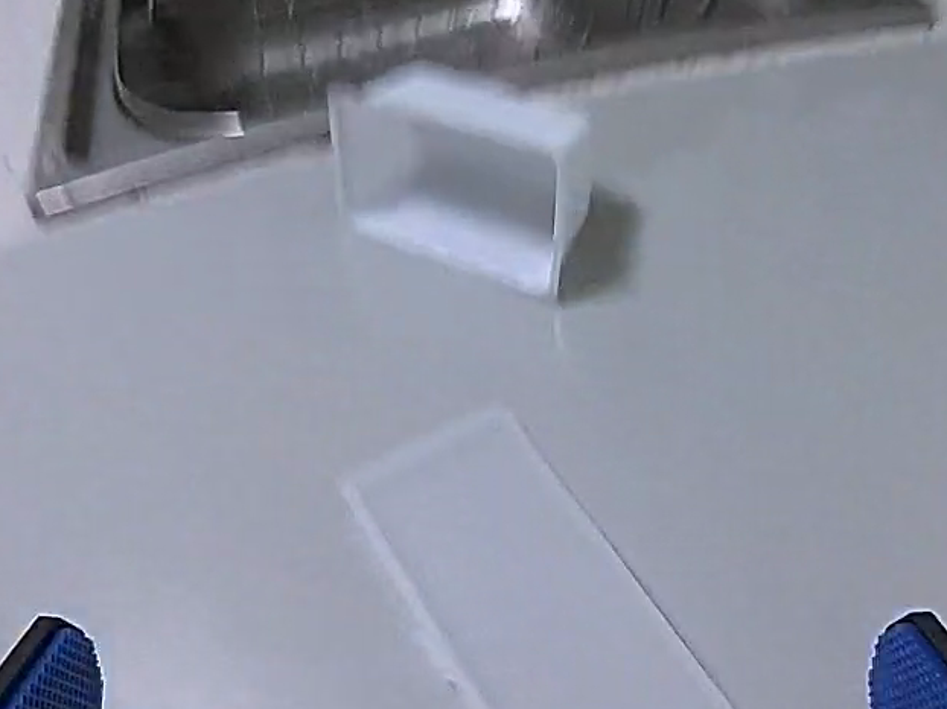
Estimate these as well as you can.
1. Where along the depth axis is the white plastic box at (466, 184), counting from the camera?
11.2 in.
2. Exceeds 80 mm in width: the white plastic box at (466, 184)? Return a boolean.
False
